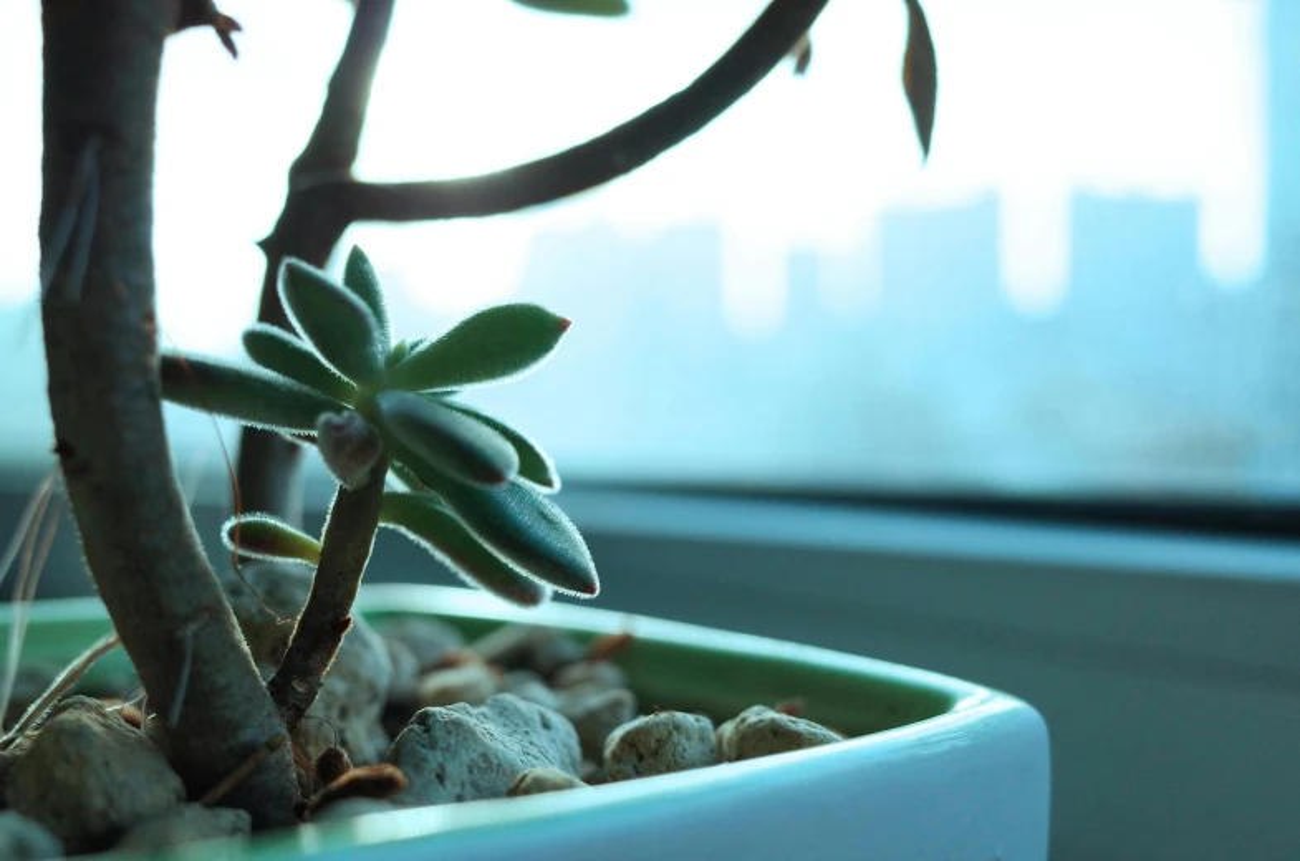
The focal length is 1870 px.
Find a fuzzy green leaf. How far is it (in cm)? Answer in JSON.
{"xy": [519, 529], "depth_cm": 21.8}
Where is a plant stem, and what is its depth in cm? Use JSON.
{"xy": [330, 598], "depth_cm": 23.3}
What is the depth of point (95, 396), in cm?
20.1
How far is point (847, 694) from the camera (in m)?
0.275
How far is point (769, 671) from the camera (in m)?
0.294
